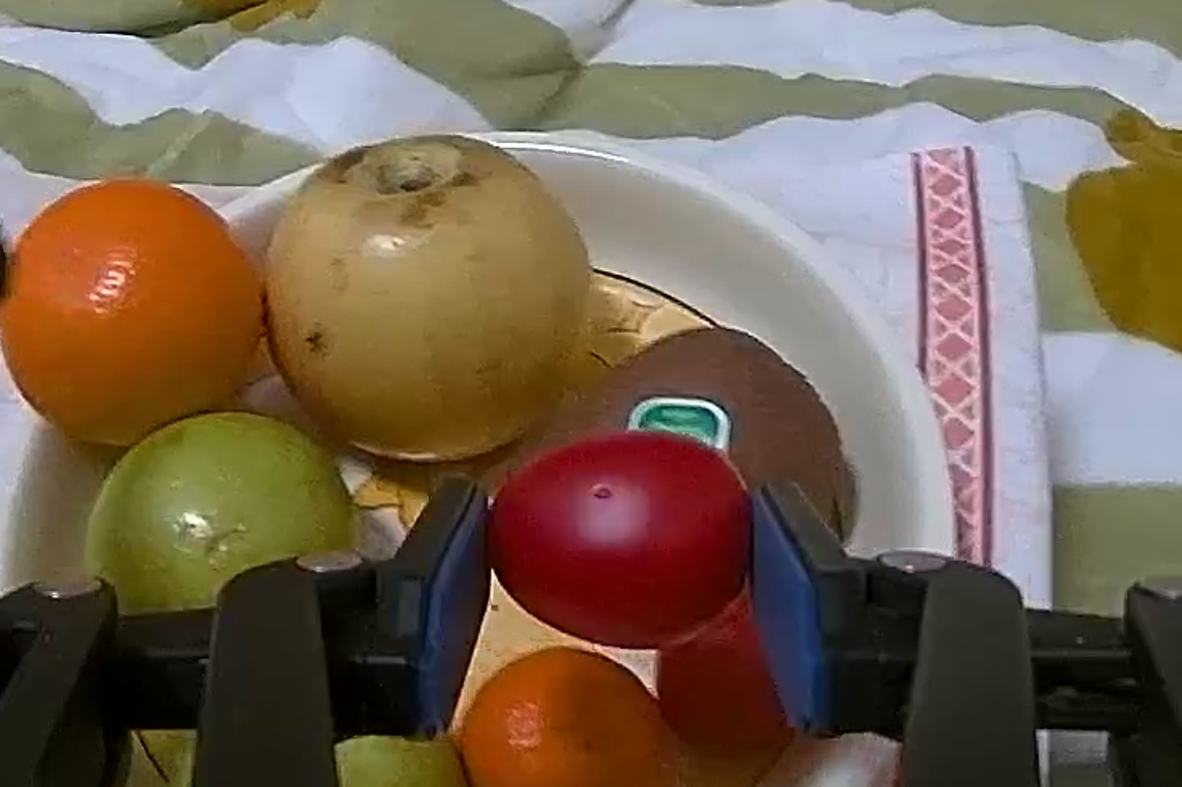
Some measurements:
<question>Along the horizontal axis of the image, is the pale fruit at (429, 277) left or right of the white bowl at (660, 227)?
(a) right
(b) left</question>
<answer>(b) left</answer>
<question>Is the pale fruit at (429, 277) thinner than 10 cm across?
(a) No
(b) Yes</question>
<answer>(b) Yes</answer>
